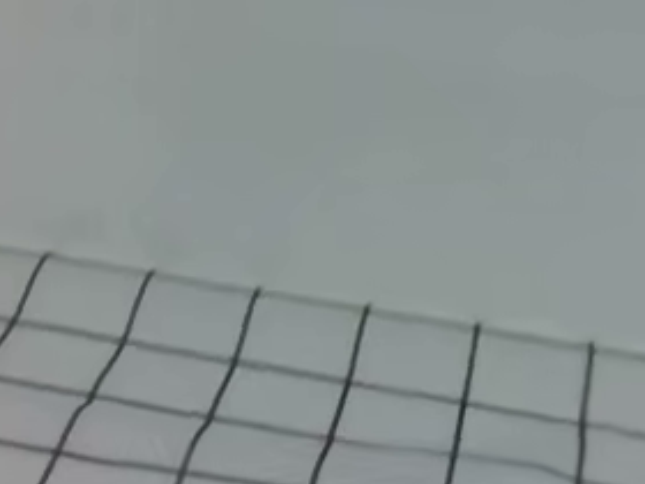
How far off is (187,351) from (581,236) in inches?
6.34

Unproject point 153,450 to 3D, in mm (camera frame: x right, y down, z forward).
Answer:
(-61, 75, 500)

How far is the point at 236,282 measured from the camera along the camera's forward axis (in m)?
0.590

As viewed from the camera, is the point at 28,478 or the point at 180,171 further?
the point at 180,171

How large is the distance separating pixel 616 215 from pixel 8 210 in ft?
0.823

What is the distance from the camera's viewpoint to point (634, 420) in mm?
542

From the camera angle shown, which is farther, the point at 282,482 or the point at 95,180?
the point at 95,180

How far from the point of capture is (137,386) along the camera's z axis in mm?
530

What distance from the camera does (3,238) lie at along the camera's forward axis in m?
0.600

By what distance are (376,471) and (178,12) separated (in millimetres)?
185

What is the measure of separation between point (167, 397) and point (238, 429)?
3.2 cm

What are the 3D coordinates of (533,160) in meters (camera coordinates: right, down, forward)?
(0.080, -0.031, 0.532)

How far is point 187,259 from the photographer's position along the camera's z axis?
0.588 m

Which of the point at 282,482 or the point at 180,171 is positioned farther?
the point at 180,171

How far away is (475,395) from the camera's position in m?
0.545

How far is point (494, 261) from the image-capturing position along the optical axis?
22.10 inches

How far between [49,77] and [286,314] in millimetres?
135

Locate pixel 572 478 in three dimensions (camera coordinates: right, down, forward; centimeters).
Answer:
(9.1, 8.6, 51.1)

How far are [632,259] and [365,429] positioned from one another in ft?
0.413

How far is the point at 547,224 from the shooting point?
0.547 metres

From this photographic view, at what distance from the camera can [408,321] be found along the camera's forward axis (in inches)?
22.96
